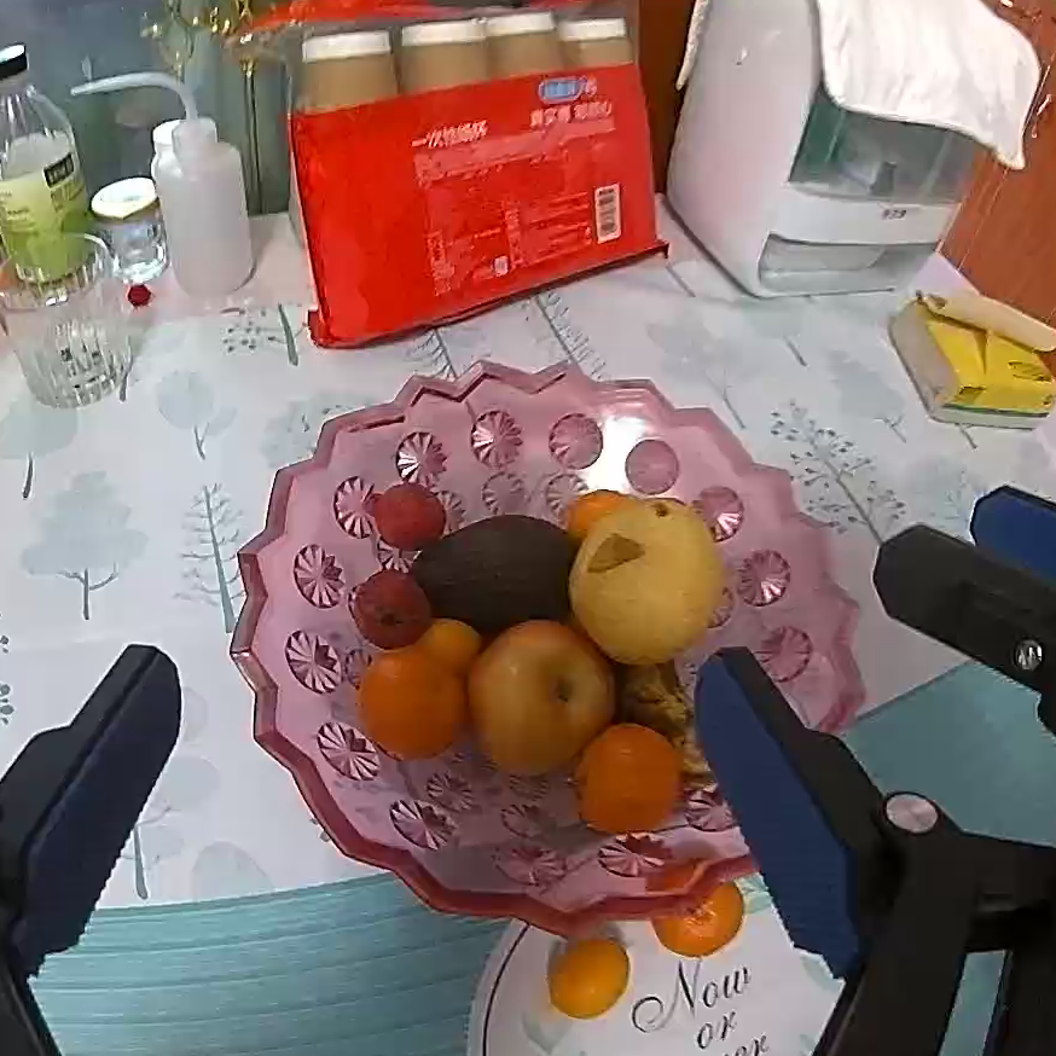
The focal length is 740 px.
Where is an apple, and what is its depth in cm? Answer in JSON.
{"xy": [538, 694], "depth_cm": 28.4}
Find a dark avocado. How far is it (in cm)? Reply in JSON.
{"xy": [492, 572], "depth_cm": 32.9}
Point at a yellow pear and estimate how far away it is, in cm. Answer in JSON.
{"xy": [644, 595], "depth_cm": 28.6}
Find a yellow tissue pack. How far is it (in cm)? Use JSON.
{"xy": [969, 366], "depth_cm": 45.8}
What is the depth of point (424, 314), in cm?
47.8
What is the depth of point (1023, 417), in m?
0.476
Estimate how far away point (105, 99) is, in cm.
48.5
